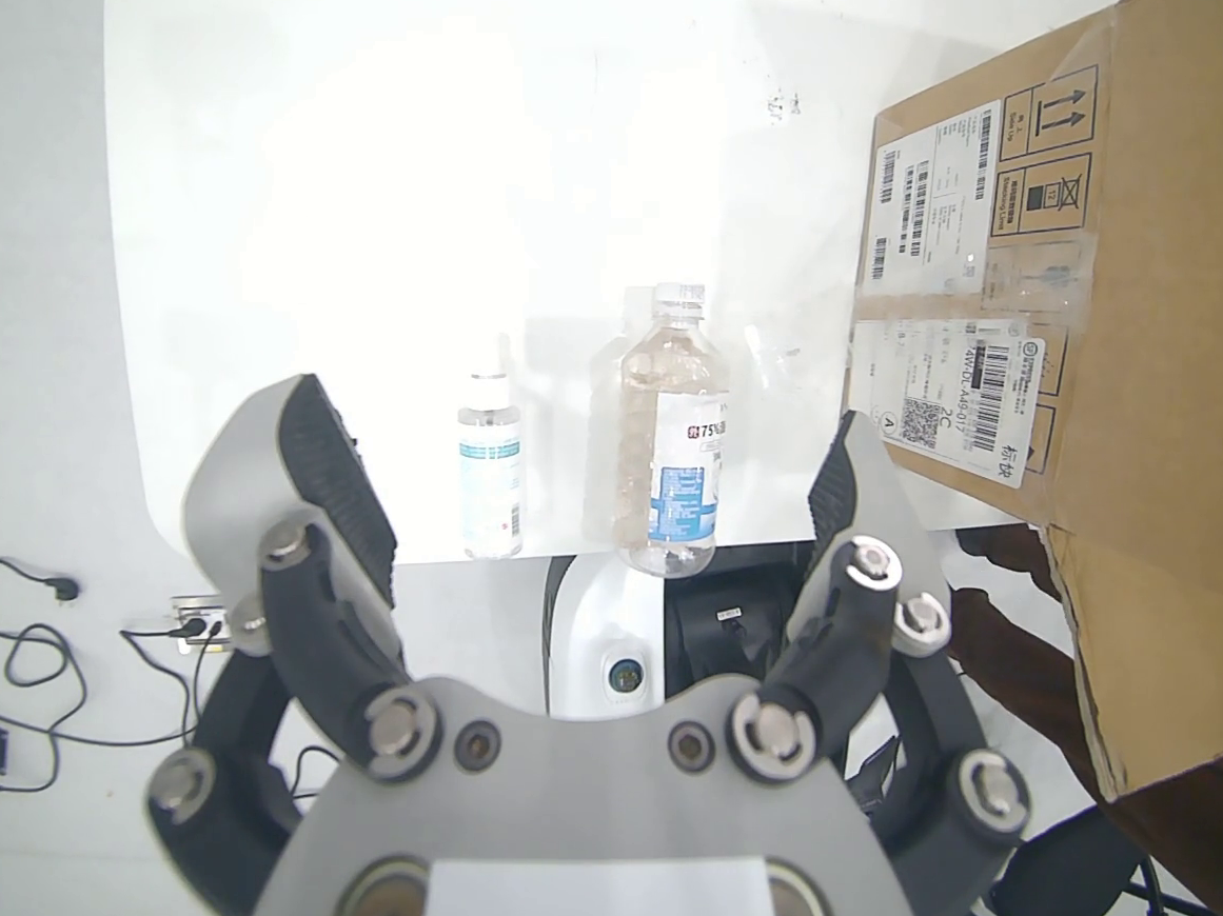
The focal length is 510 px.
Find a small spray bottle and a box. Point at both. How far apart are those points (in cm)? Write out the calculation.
Small spray bottle: at (489, 461), depth ~ 30.2 cm
Box: at (979, 294), depth ~ 26.3 cm
Offset across the image ~ 28.6 cm
Depth offset = 30.2 - 26.3 = 3.9 cm
Distance = sqrt(offset across the image**2 + depth offset**2) = sqrt(28.6**2 + 3.9**2) = 28.9 cm
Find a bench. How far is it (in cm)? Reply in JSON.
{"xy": [460, 94], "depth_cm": 29.5}
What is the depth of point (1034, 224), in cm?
23.1
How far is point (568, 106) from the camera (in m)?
0.307
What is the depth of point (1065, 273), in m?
0.217
